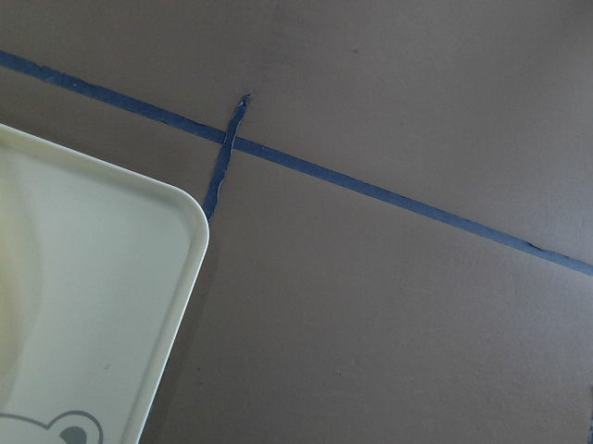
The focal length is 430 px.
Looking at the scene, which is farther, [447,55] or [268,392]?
[447,55]

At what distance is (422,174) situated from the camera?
0.370 m

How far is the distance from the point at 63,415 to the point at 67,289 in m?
0.079

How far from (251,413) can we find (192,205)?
0.154m

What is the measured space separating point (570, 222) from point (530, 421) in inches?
7.48

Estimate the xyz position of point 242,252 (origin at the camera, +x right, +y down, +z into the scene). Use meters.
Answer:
(-0.040, 0.020, 0.317)

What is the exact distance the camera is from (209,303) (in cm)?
30.7

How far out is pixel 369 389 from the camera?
0.339 meters

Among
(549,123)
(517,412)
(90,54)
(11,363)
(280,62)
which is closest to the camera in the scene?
(11,363)

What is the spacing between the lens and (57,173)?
0.282 meters

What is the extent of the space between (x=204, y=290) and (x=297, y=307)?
0.234ft

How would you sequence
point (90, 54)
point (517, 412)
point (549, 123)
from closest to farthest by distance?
point (90, 54) → point (517, 412) → point (549, 123)

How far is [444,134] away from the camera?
1.248ft

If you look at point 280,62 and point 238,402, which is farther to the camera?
point 280,62

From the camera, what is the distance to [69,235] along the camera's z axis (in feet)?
0.922

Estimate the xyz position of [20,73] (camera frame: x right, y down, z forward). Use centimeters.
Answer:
(-18.2, -10.0, 28.3)

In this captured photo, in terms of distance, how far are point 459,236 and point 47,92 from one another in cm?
33.5

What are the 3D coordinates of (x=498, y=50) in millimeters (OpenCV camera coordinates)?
(191, -165, 408)

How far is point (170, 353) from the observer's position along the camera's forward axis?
296mm

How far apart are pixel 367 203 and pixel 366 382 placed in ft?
0.465

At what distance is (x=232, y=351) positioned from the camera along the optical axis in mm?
309

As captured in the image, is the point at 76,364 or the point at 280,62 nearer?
the point at 76,364

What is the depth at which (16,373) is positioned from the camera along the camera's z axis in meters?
0.265
